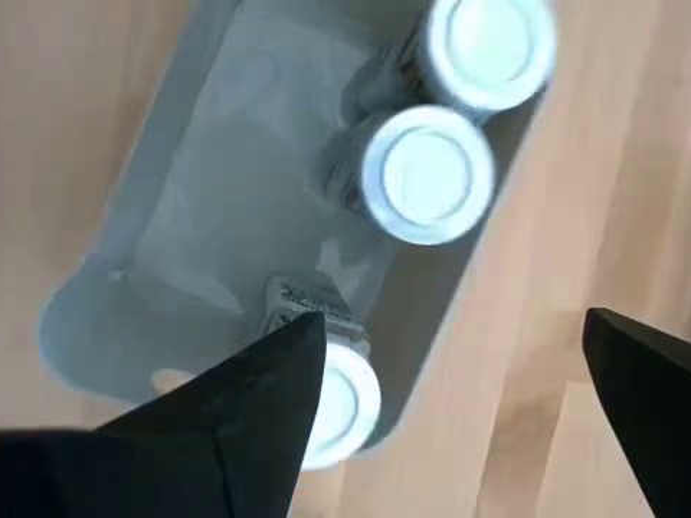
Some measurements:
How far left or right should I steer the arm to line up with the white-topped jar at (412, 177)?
0.9 cm to the left, roughly.

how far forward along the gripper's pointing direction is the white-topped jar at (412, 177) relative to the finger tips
Roughly 5.3 cm ahead of the tips.

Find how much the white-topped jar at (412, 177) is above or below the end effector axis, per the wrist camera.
Target offset 2.8 cm up.

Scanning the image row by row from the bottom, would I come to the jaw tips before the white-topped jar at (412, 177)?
Yes.

